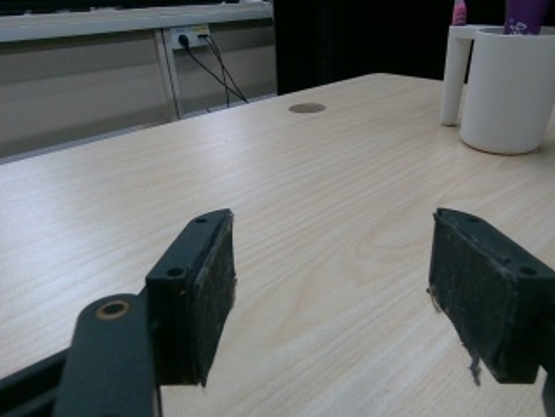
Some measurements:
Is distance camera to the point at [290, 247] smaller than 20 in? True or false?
true
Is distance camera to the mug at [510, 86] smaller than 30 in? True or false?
true
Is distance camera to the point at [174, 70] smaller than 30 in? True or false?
false
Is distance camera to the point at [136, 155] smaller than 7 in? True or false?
false
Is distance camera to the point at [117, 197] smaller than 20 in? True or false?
true
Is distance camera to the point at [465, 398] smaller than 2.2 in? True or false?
false
